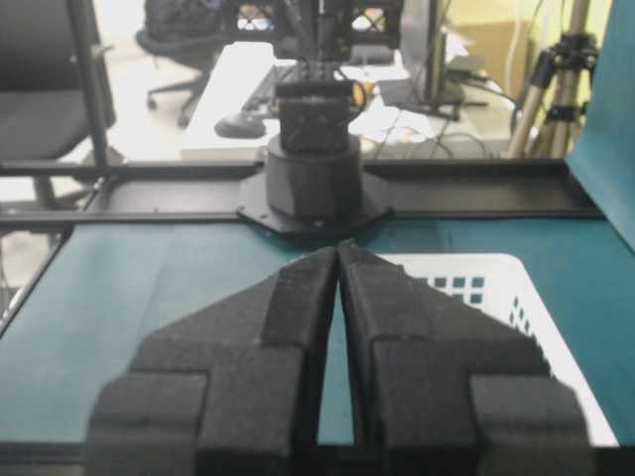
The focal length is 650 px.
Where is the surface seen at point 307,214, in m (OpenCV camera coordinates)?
(-0.008, -0.040, 0.795)

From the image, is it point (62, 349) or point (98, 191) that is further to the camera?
point (98, 191)

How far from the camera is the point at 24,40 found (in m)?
2.068

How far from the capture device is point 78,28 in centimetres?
87.5

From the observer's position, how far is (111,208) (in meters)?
0.856

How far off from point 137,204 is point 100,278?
18.4 cm

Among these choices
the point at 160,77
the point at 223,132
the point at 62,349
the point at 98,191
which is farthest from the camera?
the point at 160,77

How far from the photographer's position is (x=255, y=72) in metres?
1.592

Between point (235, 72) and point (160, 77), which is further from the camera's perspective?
point (160, 77)

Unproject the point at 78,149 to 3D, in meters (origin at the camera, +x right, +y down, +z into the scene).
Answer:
(-0.729, -0.305, 2.002)

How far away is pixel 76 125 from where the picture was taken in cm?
193.5

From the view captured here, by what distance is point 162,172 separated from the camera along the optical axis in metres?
0.948

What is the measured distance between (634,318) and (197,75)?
3.065m

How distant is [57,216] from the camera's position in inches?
32.77

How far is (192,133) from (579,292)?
0.800 metres

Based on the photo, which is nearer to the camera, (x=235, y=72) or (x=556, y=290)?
(x=556, y=290)

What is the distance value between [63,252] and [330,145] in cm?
34.0

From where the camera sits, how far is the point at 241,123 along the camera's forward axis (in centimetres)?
121.2

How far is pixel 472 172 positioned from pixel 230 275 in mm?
430

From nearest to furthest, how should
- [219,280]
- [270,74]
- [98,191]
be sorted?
[219,280]
[98,191]
[270,74]

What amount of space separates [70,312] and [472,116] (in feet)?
2.842

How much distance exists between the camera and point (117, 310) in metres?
0.654

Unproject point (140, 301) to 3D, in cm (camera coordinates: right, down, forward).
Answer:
(-17.9, 5.7, 66.8)
